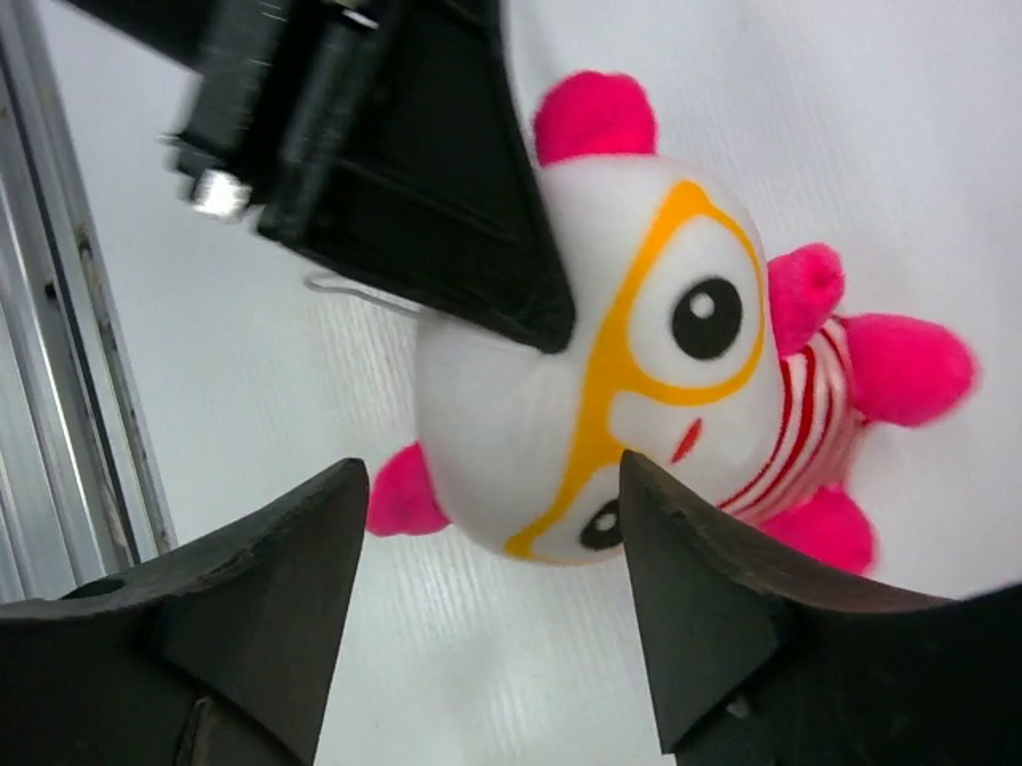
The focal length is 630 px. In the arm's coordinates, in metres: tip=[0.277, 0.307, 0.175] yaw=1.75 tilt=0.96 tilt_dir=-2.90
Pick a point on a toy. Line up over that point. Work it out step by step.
Toy: pixel (711, 359)
Going straight down, the gripper lands at: (504, 464)
Error right in the image ≈ 0.056 m
Error up in the image ≈ 0.027 m
Image right, in the arm's axes = (cos(yaw), sin(yaw)) = (cos(1.75), sin(1.75)) = (-0.178, 0.984)
Image up, in the arm's axes = (-sin(yaw), cos(yaw)) = (-0.984, -0.178)
Move = error right × image right + error up × image up = 0.056 × (-0.178, 0.984) + 0.027 × (-0.984, -0.178) = (-0.037, 0.050) m
Target = tip + move = (0.277, 0.307) + (-0.037, 0.050) = (0.240, 0.357) m
Distance to move = √((-0.037)² + 0.050²) = 0.062 m
Lined up to begin with (within 0.02 m)? 0.062 ≥ 0.02, so no
